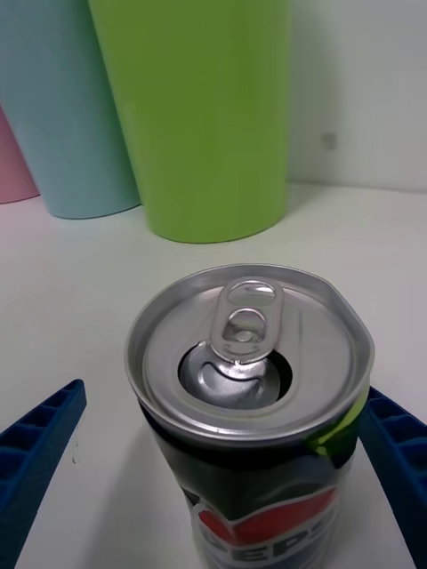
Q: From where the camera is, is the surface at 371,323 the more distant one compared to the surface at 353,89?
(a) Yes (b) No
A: b
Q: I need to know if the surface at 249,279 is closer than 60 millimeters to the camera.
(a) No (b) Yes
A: a
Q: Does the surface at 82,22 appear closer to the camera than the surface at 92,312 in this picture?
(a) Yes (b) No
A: b
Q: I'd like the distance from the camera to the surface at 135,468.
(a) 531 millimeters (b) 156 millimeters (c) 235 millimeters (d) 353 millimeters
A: b
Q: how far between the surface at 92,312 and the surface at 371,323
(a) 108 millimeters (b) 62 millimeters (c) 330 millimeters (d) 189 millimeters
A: d
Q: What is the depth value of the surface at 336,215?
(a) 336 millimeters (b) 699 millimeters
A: a
